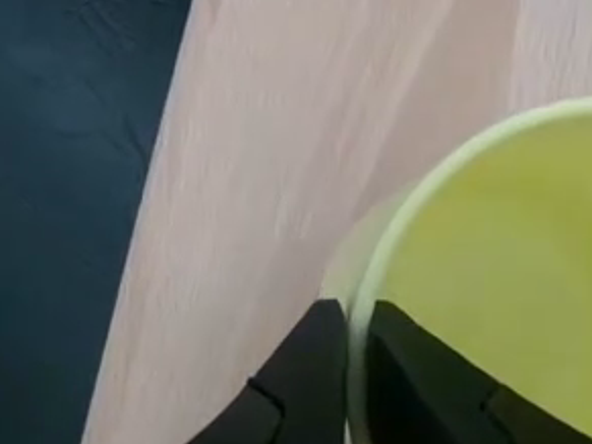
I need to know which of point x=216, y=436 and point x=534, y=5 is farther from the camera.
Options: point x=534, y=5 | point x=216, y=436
point x=534, y=5
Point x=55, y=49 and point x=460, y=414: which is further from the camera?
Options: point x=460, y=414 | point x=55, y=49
point x=55, y=49
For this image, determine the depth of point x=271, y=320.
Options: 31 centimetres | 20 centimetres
20 centimetres
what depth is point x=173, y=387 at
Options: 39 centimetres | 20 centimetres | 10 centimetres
20 centimetres
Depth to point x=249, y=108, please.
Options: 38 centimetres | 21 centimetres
21 centimetres
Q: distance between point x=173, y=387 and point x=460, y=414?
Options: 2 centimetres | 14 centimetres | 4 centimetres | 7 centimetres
14 centimetres
